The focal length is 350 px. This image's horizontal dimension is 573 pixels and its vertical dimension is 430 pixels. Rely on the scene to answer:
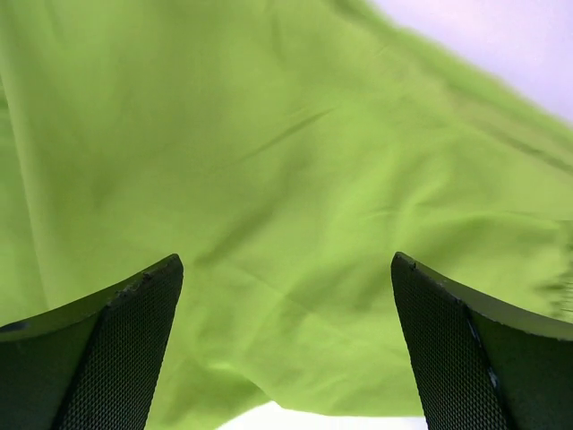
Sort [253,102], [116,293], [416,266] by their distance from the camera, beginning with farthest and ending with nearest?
[253,102], [416,266], [116,293]

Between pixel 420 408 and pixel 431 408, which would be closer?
pixel 431 408

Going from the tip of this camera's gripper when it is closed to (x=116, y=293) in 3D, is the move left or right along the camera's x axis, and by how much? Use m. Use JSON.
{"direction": "left", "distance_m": 0.046}

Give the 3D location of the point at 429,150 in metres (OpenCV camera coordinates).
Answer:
(0.111, -0.051, 0.265)

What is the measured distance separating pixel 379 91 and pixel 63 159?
0.677ft

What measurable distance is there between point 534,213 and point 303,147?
22.5cm

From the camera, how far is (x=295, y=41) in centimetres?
22.5

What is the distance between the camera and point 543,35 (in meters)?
0.282

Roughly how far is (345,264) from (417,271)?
0.141 m

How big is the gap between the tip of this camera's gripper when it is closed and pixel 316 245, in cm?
10.3

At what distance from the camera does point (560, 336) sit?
0.060 meters

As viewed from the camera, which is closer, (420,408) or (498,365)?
(498,365)

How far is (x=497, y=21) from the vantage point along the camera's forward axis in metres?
0.267

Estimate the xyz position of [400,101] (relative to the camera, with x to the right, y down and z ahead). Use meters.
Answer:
(0.084, -0.084, 0.252)

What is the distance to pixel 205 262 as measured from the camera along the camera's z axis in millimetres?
229

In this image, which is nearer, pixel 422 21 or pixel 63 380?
pixel 63 380

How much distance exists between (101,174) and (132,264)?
2.26 inches

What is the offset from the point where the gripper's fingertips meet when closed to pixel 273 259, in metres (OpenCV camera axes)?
(-0.006, 0.011, 0.093)

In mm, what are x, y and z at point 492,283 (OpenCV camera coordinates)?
(184, 58, 304)

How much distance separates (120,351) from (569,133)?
0.382 m

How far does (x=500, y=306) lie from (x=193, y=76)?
0.197 m

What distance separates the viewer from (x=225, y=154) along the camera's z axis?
22.3cm

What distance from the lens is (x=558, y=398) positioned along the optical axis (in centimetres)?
6.0

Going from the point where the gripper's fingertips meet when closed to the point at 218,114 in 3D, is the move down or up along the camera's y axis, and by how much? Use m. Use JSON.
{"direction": "up", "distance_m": 0.082}

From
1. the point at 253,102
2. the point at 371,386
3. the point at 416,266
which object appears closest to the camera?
the point at 416,266

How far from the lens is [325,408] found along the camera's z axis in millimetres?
272

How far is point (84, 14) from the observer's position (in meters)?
0.191
